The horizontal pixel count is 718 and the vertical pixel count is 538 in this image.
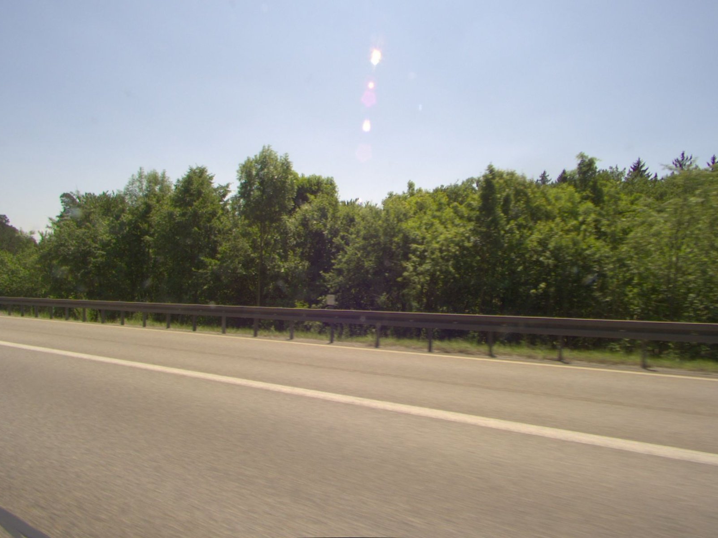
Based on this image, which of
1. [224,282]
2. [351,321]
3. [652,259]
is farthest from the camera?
[224,282]

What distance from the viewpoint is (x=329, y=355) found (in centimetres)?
867

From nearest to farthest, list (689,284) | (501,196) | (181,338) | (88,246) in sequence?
1. (181,338)
2. (689,284)
3. (501,196)
4. (88,246)

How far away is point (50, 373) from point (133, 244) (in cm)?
2173

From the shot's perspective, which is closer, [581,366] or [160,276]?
[581,366]

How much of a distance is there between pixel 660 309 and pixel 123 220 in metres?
27.3

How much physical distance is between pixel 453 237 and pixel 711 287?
7611 mm

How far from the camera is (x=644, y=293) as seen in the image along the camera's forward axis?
589 inches

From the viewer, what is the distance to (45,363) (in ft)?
25.5

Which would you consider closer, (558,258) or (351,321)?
(351,321)

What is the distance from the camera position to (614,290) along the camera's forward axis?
562 inches

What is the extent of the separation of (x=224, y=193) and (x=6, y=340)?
1661 cm

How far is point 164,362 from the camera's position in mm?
7875

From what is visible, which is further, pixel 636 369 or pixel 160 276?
pixel 160 276

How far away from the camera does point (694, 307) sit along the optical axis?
1594 centimetres

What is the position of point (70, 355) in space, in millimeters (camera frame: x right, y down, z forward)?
(-5704, 1637, 8531)

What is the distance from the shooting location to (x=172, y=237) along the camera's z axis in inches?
921

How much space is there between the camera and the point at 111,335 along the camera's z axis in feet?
38.8

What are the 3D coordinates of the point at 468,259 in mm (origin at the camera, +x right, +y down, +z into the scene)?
(4044, -317, 16394)

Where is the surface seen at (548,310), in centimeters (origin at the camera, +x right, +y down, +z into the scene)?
(703, 149, 1655)

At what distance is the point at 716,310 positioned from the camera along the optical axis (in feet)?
42.2

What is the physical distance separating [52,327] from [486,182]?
15.1m

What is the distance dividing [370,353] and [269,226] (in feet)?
46.1
